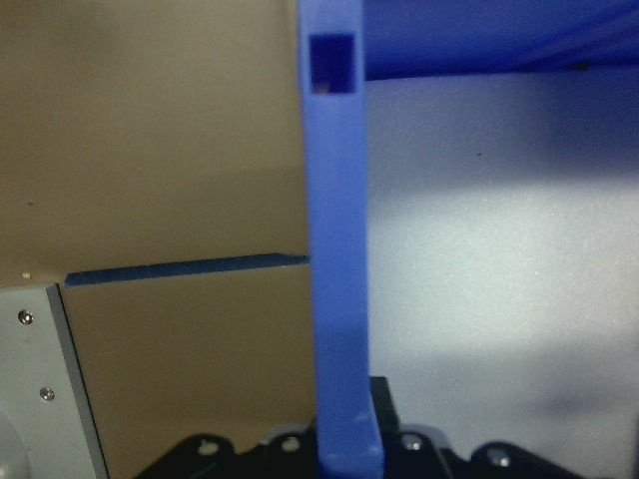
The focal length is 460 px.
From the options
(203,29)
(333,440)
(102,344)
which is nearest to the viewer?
(333,440)

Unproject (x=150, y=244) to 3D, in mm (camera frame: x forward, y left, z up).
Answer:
(318, 119, -4)

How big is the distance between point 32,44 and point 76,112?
48 millimetres

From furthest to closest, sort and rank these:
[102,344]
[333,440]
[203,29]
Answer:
[102,344]
[203,29]
[333,440]

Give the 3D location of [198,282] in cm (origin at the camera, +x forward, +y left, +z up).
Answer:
(32.2, 8.7, -3.1)

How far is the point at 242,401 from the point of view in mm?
340

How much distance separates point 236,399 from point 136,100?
22.0cm

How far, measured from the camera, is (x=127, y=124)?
0.301 metres

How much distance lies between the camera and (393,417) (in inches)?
5.04

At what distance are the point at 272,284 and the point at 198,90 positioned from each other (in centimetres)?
13.7

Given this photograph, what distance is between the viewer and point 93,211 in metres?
0.315

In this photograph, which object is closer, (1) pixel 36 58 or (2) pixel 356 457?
(2) pixel 356 457

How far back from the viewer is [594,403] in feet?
1.017

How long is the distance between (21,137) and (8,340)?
14.4 cm

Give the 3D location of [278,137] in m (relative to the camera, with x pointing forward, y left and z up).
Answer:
(0.299, 0.029, 0.066)

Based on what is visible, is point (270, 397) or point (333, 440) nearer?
point (333, 440)

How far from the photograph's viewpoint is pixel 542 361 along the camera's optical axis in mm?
304

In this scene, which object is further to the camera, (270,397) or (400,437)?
(270,397)

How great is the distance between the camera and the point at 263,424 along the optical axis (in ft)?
1.127

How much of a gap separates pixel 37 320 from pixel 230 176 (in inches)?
6.76

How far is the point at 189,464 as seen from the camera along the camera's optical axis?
0.104m

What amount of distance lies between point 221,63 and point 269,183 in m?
0.080

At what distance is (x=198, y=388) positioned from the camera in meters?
0.340
